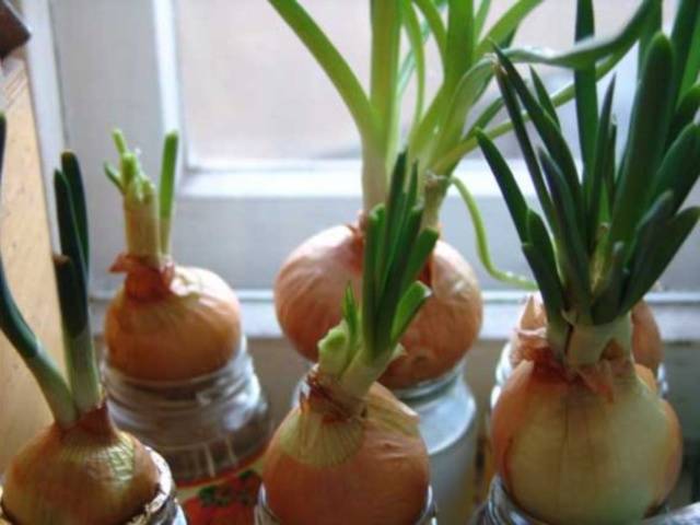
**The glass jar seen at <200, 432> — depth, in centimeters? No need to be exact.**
81

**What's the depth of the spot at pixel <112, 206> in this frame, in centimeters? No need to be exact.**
94

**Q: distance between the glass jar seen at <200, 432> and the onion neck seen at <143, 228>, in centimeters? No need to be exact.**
11

